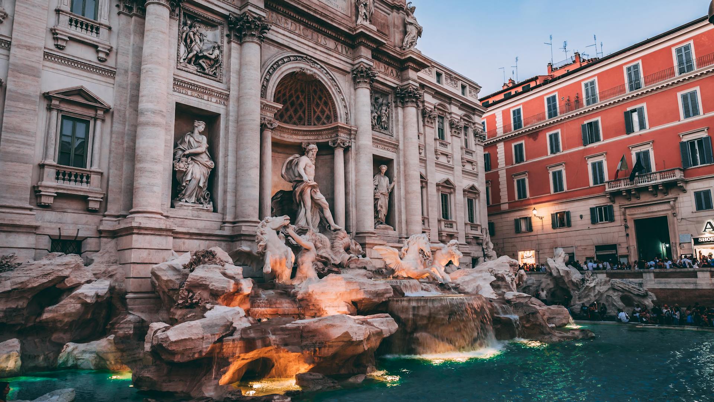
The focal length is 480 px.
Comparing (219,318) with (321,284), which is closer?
(219,318)

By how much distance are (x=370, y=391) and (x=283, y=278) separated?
5.17 metres

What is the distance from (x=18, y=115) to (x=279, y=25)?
30.8ft

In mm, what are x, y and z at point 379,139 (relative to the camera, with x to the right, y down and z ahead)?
(1007, -2817, 21891)

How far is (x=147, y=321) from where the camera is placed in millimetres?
12172

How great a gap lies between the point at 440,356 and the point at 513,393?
351 cm

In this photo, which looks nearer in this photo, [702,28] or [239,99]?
[239,99]

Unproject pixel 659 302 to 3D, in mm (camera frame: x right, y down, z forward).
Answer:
(13441, 4502, 21375)

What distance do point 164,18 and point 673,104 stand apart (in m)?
25.4

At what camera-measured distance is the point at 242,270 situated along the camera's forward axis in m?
13.8

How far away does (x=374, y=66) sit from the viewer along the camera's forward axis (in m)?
22.1

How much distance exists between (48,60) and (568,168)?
27.6 metres

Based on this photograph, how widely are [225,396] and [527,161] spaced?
28.8m

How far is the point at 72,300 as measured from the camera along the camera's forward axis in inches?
440

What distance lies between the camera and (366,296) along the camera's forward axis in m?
11.8

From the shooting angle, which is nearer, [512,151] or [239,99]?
[239,99]

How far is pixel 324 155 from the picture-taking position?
21.0 m

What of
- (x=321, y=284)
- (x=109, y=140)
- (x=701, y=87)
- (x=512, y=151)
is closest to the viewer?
(x=321, y=284)

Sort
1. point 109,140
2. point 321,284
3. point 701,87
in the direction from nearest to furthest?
point 321,284, point 109,140, point 701,87

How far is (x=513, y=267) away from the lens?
20078mm

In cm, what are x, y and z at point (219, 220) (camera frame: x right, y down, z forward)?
(-445, 64, 1552)

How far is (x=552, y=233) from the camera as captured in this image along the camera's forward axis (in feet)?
100

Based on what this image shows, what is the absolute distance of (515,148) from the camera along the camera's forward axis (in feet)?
110
